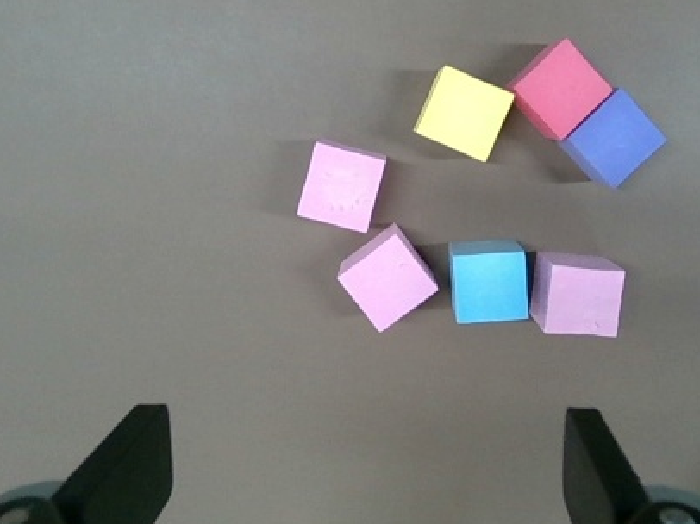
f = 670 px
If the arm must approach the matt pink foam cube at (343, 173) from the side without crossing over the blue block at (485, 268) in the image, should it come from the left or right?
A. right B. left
B
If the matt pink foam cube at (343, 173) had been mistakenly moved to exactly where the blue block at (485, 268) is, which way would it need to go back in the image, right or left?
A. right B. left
B
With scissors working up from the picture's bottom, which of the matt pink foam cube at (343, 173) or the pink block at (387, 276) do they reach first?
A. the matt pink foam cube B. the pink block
B
